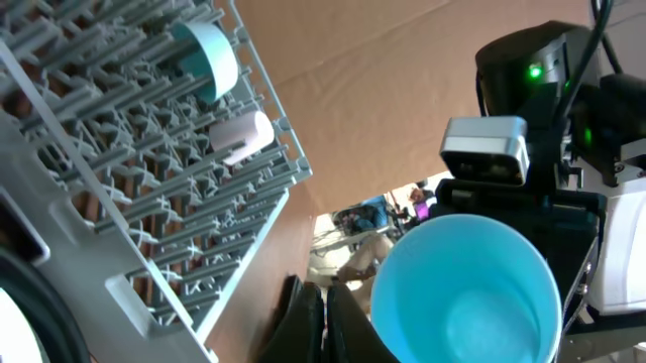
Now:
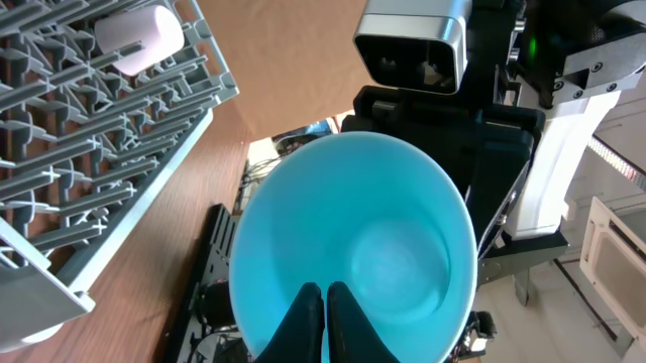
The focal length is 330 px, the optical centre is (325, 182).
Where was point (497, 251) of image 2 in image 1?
[584, 327]
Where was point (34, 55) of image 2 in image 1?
[173, 157]
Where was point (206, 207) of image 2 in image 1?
[283, 278]
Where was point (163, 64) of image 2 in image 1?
[253, 153]
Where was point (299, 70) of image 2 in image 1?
[362, 150]
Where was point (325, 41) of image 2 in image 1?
[386, 125]
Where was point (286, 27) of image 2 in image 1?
[350, 115]
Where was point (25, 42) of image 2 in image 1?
[168, 147]
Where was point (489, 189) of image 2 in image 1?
[564, 262]
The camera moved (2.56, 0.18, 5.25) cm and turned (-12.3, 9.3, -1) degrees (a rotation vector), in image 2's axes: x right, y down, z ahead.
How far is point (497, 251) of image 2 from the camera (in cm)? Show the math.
In image 1: (584, 327)
Lens distortion: small
Without the rotation = (584, 327) rotated by (12.3, -9.3, 1) degrees = (492, 242)
Parallax in y = 242 − 251 = -9 px, too small to triangulate
Depth ≈ 32.5 cm
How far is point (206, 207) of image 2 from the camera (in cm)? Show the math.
In image 1: (283, 278)
Lens distortion: small
Without the rotation = (283, 278) rotated by (12.3, -9.3, 1) degrees = (228, 205)
Parallax in x = 228 − 206 = 22 px
Pixels from centre = 228 − 325 = -97 px
Depth = (focal length × move right − pixels from centre × move ahead) / parallax = (330 × 2.56 − (-97) × 5.25) / 22 = (844.8 − (-509.25)) / 22 = 1354.05 / 22 = 61.5 cm
